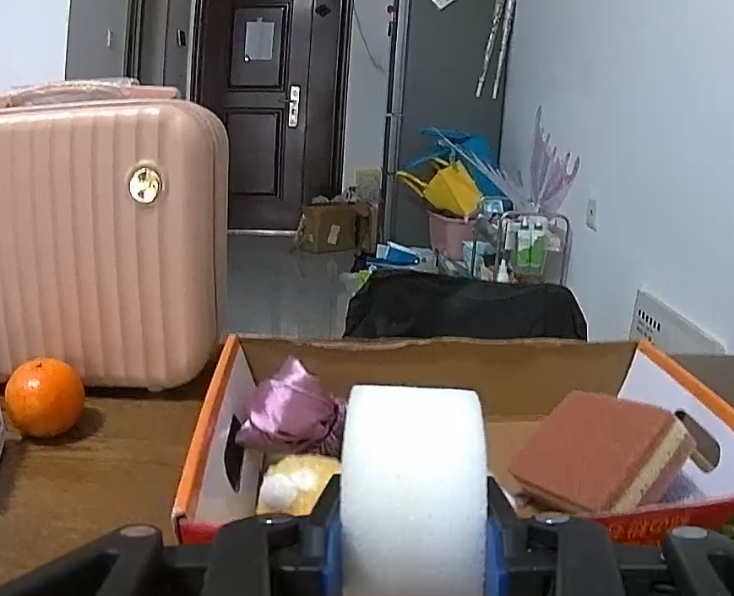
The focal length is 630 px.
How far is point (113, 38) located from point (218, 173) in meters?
2.883

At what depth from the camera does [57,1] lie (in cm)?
222.3

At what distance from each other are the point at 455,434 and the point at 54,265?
42.0 cm

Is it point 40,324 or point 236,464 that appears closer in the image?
point 236,464

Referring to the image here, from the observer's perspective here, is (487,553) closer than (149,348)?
Yes

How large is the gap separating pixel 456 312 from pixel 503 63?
2.012 m

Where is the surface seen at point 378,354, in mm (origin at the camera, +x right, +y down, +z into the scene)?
(9, 41, 463)

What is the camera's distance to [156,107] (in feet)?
1.419

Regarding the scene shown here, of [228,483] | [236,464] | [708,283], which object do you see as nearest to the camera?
[228,483]

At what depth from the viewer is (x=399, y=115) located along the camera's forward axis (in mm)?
2905

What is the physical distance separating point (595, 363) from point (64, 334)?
1.402 feet

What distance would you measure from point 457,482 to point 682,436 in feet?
0.777

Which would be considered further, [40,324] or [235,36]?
[235,36]

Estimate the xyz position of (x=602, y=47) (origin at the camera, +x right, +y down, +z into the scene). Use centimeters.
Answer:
(72.1, -79.7, 177.4)

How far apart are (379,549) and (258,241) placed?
451.1cm

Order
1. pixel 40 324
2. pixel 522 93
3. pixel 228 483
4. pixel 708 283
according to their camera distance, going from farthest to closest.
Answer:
pixel 522 93, pixel 708 283, pixel 40 324, pixel 228 483

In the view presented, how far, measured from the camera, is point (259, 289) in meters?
3.523

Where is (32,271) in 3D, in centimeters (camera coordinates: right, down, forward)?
(-26.5, -2.4, 45.0)

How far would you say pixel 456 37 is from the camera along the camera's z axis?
9.212ft

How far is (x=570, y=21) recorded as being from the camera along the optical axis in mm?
2035

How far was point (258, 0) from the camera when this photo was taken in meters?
4.275

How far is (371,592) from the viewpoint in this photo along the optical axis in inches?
4.72

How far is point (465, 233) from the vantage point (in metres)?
2.559
